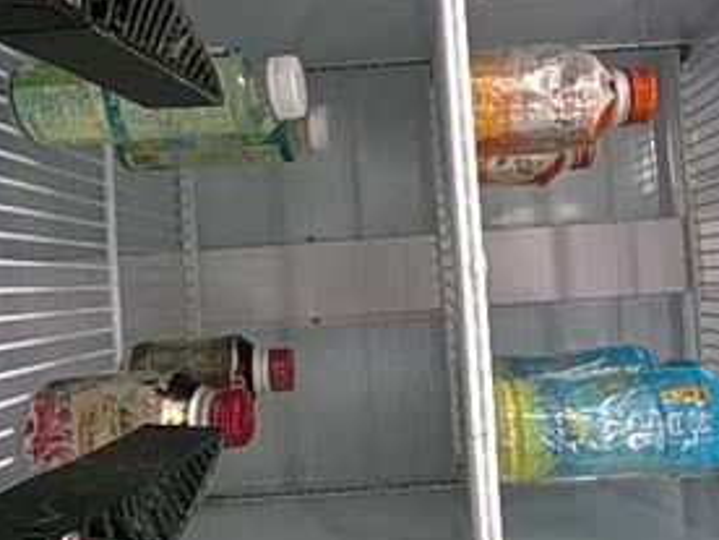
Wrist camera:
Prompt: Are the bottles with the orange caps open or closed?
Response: Closed

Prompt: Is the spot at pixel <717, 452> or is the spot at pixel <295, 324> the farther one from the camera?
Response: spot at pixel <295, 324>

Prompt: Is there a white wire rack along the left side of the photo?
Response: Yes, a white wire rack runs along the left side.

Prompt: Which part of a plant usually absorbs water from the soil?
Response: The roots usually absorb water from the soil.

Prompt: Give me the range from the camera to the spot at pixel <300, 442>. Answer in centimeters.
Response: 65

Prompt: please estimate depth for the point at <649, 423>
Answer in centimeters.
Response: 33

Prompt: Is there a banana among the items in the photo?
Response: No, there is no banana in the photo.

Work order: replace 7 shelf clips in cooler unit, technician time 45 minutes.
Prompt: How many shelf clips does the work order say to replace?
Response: 7 shelf clips

